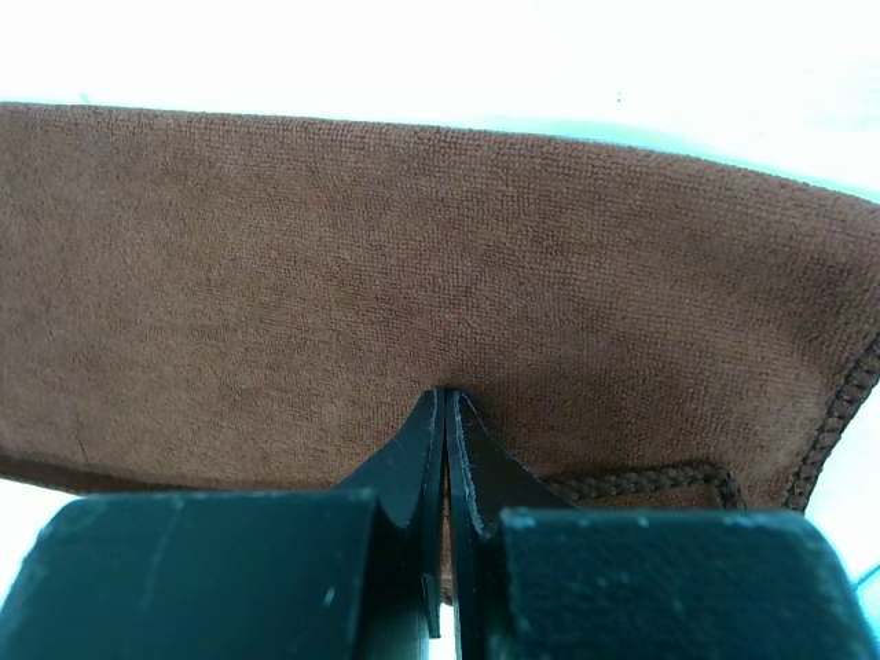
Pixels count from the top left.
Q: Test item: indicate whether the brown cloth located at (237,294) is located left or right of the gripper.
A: Looks like left.
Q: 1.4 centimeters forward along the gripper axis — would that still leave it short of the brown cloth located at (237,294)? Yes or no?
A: yes
